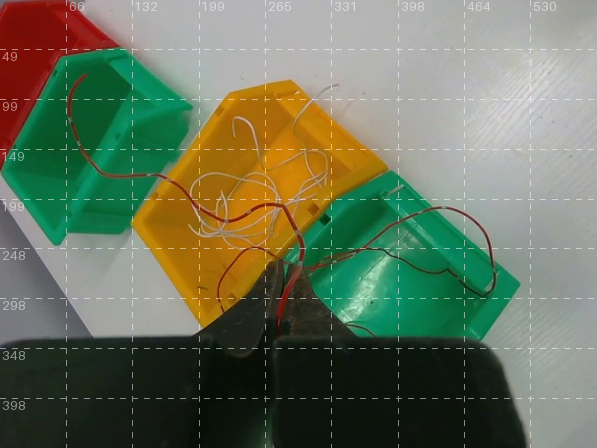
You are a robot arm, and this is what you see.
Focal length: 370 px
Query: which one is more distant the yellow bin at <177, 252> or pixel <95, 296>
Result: Pixel <95, 296>
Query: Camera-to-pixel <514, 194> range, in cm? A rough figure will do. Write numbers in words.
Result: Twenty-seven centimetres
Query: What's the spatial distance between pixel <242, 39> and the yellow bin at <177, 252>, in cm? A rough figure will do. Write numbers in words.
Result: Twenty-two centimetres
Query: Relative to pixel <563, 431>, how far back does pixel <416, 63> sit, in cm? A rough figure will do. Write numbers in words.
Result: Five centimetres
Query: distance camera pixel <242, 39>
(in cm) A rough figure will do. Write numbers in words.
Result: Thirty-seven centimetres
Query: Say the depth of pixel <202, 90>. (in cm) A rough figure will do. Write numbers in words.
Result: Thirty-eight centimetres
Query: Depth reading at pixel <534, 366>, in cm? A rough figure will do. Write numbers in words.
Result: Twenty-six centimetres
